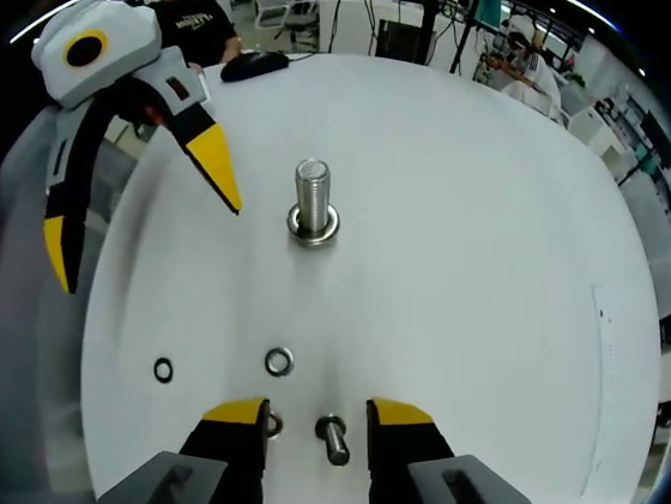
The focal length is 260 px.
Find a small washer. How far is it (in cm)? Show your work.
Position in the image: (278, 353)
Opposite edges: (279, 347), (279, 377)
Size in pixels = 377 - 347 = 30 px
Physical size ≈ 2.0 cm
Distance from the camera = focal length · physical size / size in pixels = 260 · 2.0 / 30 = 17.3 cm
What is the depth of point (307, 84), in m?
0.27
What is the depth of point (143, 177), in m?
0.22
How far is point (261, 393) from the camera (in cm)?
15.5
